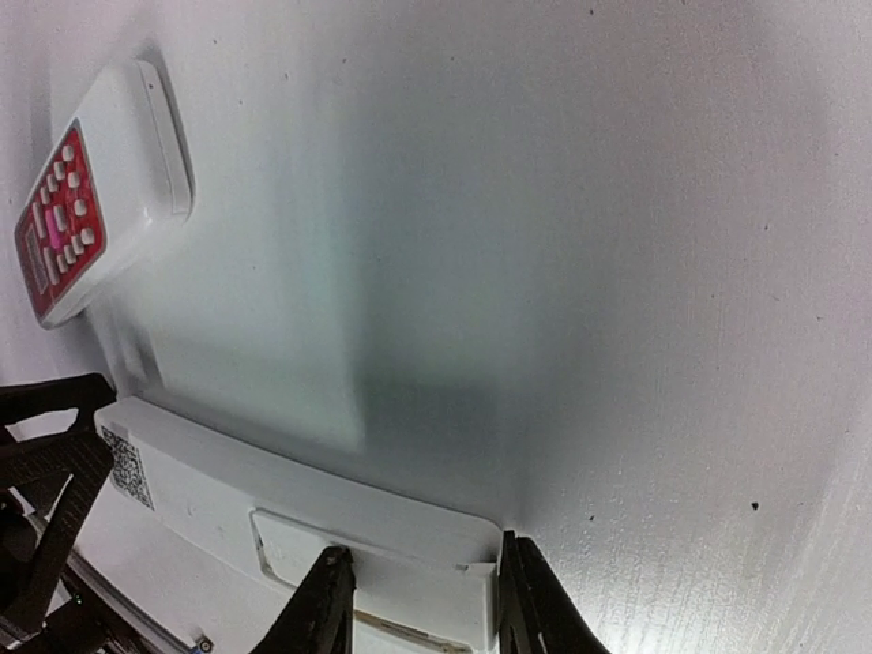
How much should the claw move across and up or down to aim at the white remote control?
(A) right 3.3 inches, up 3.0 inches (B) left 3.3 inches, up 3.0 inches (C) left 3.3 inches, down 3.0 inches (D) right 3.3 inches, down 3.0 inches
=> (B)
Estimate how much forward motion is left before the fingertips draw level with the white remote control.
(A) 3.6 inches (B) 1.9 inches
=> (B)
